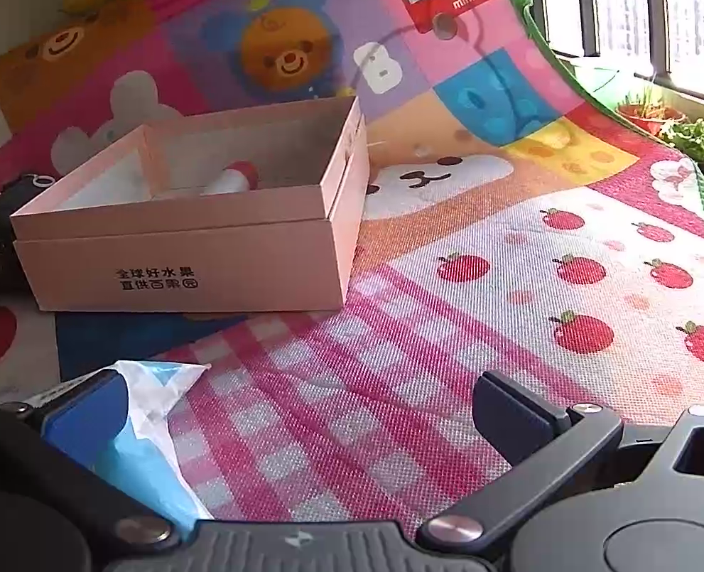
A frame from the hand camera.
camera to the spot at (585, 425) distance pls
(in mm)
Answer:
90 mm
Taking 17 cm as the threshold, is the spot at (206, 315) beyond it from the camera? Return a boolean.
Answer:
true
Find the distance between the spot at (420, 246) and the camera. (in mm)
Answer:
332 mm
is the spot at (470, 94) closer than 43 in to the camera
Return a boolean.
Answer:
true
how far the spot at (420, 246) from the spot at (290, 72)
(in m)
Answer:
0.239 m
